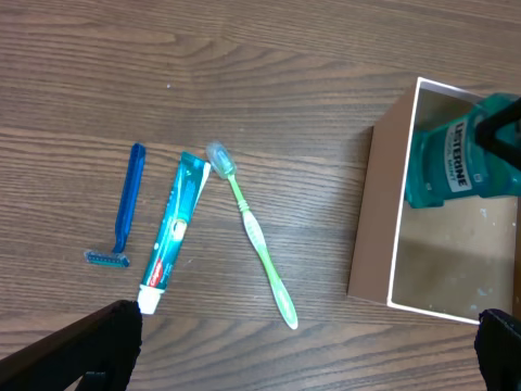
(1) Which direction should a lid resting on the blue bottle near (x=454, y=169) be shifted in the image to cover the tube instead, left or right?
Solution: left
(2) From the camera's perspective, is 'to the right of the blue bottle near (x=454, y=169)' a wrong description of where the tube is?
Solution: yes
